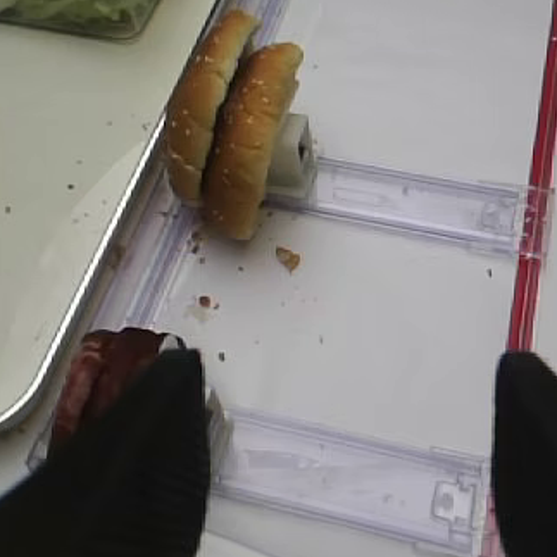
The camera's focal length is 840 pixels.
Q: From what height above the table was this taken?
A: Around 33.4 cm.
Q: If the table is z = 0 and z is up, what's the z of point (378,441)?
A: Around 0.0 cm.
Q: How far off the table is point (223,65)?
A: Around 9.1 cm.
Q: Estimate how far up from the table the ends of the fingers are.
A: Around 21.9 cm.
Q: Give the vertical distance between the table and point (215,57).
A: Around 9.2 cm.
